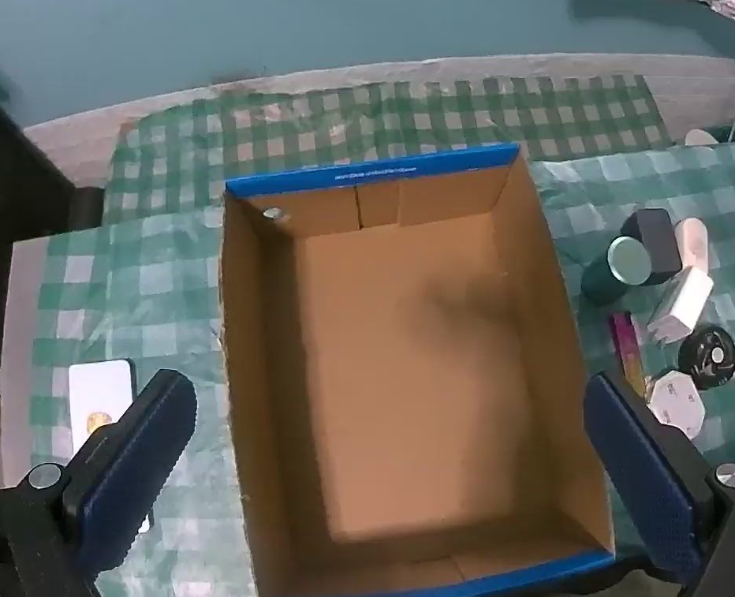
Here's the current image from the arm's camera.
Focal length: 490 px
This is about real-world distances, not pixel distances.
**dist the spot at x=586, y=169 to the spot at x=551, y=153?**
0.439 metres.

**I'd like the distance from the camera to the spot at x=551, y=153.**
0.850 metres.

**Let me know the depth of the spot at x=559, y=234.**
0.437 metres.

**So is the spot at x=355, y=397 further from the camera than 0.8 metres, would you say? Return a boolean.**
False

